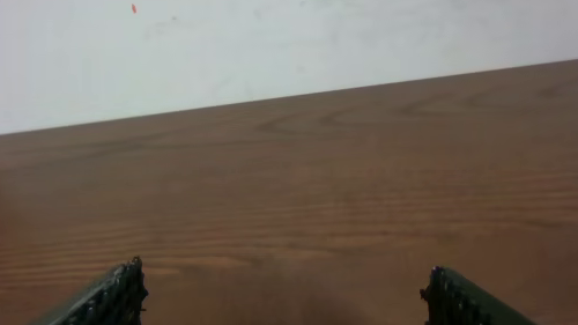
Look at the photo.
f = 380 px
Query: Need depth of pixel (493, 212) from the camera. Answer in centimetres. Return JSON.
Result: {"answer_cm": 34.0}
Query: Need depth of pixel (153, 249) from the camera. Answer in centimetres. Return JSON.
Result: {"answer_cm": 35.5}
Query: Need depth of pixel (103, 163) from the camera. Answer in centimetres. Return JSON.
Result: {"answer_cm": 50.6}
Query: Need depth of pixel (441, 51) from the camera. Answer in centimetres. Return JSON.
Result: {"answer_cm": 59.5}
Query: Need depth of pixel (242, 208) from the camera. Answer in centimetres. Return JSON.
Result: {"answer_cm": 38.9}
